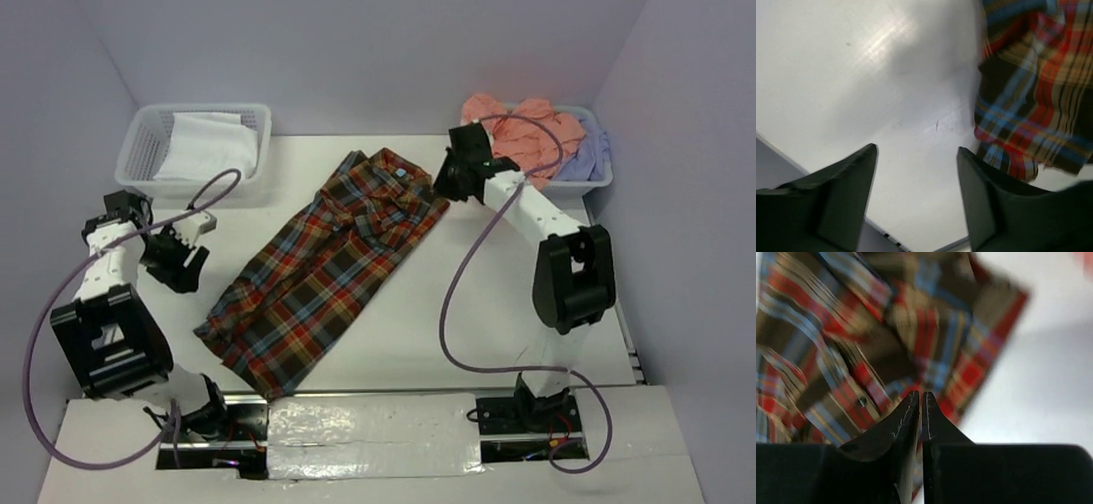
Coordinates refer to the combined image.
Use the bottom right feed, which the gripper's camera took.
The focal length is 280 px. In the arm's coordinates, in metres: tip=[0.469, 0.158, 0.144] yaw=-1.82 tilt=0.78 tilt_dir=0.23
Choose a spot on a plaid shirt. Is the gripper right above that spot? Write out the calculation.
Plaid shirt: pixel (862, 316)
Where the gripper would land: (979, 361)
Offset right in the picture ≈ -0.111 m
Offset up in the picture ≈ 0.040 m
Picture right, in the arm's axes = (cos(yaw), sin(yaw)) = (cos(-1.82), sin(-1.82)) = (-0.247, -0.969)
Picture up, in the arm's axes = (-sin(yaw), cos(yaw)) = (0.969, -0.247)
Move = offset right * picture right + offset up * picture up = -0.111 * (-0.247, -0.969) + 0.040 * (0.969, -0.247) = (0.066, 0.098) m
Target = tip + move = (0.469, 0.158) + (0.066, 0.098) = (0.535, 0.256) m
Length of the move = sqrt(0.066^2 + 0.098^2) = 0.118 m
Lined up (within 0.02 m)? 0.118 >= 0.02, so no
